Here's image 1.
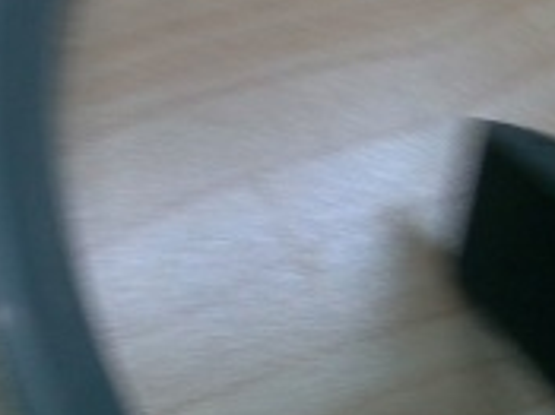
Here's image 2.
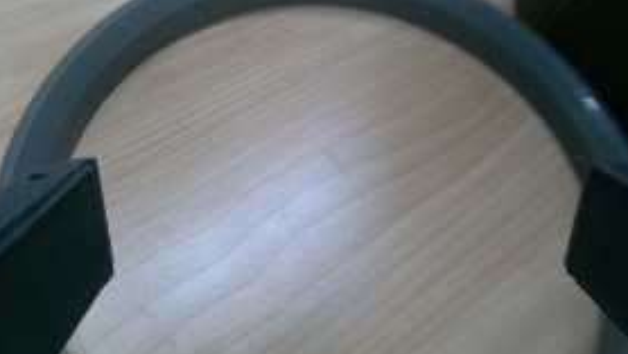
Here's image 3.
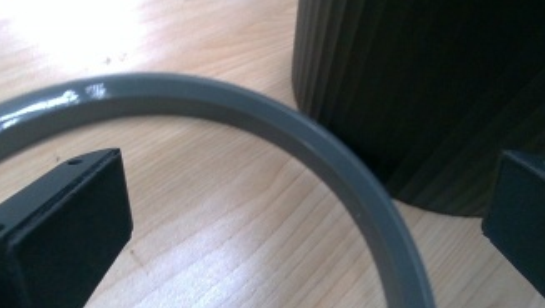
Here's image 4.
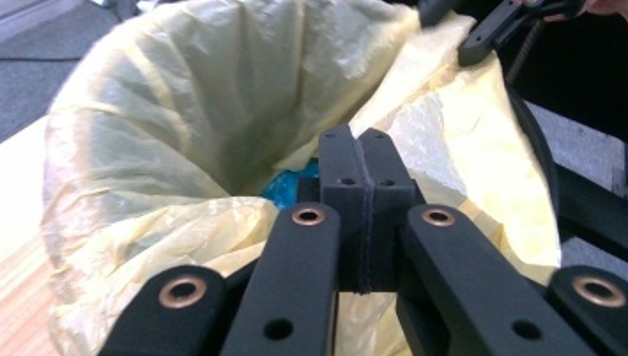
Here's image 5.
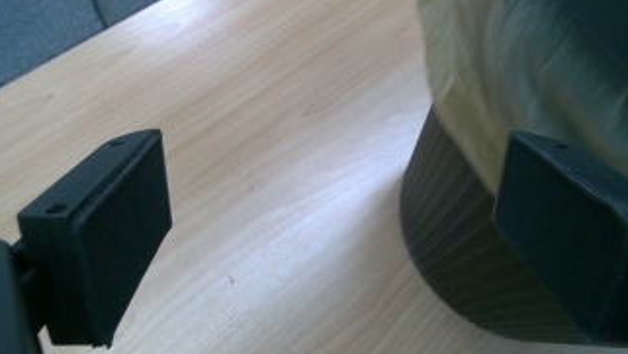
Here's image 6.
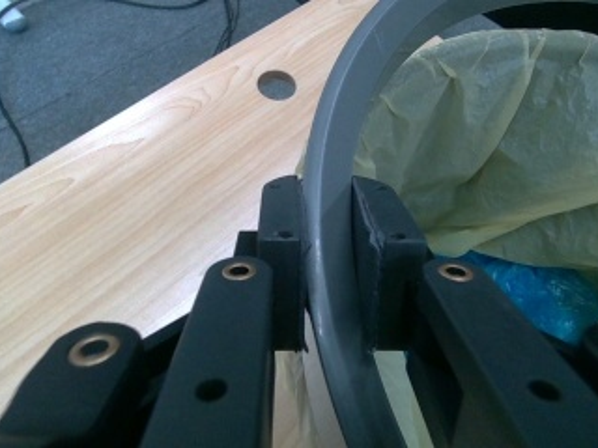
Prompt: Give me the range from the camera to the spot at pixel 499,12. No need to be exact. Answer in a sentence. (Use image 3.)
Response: The camera is 11 centimetres from the spot at pixel 499,12.

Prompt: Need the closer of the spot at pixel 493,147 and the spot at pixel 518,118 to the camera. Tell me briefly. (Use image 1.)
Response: The spot at pixel 493,147, it seems.

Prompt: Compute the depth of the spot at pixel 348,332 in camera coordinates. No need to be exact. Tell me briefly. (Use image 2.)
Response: Close to 18 centimetres.

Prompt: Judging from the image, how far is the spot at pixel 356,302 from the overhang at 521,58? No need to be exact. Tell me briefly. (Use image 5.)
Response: Just about 25 centimetres.

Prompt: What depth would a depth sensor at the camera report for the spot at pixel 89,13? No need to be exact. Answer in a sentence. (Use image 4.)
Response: The camera is 166 centimetres from the spot at pixel 89,13.

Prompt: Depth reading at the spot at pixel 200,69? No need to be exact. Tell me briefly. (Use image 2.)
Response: 22 centimetres.

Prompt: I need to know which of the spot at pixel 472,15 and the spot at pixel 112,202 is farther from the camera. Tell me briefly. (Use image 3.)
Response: Looks like the spot at pixel 472,15.

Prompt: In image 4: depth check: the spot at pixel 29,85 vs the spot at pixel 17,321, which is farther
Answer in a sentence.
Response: It would be the spot at pixel 29,85.

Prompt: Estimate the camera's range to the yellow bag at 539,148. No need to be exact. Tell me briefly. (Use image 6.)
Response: About 22 centimetres from the camera.

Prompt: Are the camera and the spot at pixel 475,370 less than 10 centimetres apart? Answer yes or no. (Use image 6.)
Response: Yes.

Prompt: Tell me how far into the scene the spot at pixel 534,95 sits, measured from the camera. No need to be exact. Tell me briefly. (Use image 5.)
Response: Depth: 11 centimetres.

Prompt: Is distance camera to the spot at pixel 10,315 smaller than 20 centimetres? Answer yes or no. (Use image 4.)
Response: No.

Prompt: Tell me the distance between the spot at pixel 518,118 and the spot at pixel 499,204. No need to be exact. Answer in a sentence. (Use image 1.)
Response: It comes to 4 centimetres.

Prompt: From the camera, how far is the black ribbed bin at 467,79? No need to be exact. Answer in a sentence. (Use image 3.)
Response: It's roughly 13 centimetres from the lens.

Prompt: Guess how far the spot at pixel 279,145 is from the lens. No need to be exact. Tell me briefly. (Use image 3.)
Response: Approximately 22 centimetres.

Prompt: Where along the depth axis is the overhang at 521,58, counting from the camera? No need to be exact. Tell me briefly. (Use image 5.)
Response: Approximately 12 centimetres.

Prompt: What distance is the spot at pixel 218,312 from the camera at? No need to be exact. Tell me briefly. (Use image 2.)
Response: Roughly 18 centimetres.

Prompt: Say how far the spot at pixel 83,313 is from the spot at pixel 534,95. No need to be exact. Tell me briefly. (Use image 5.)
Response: Looks like 12 centimetres.

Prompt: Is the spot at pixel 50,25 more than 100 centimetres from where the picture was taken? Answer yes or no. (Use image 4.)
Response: Yes.

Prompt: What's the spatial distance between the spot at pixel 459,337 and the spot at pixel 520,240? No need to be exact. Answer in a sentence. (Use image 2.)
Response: My estimate is 5 centimetres.

